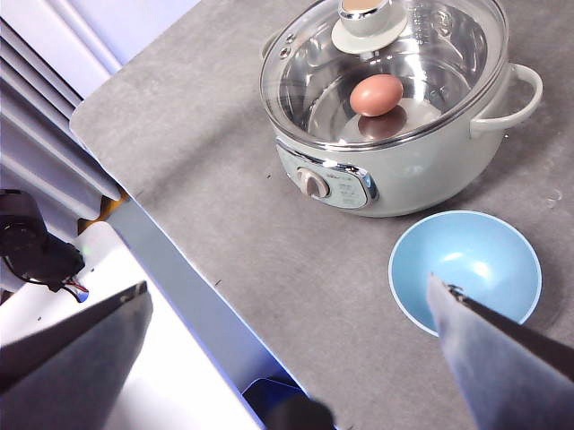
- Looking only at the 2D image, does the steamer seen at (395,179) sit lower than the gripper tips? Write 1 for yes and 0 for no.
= 0
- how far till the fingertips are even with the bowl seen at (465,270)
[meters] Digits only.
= 0.223
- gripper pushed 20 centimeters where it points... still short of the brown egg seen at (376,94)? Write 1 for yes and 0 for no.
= 1
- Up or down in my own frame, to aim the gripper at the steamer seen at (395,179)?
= down
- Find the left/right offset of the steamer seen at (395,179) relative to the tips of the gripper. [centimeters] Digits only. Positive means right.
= 9.2
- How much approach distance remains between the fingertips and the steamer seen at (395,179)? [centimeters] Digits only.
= 23.7
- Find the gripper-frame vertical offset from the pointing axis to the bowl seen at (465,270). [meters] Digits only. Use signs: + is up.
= -0.116
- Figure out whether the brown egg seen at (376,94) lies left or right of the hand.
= right
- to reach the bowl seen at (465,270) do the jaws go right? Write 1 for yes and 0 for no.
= 1
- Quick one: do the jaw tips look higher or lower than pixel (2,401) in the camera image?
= higher
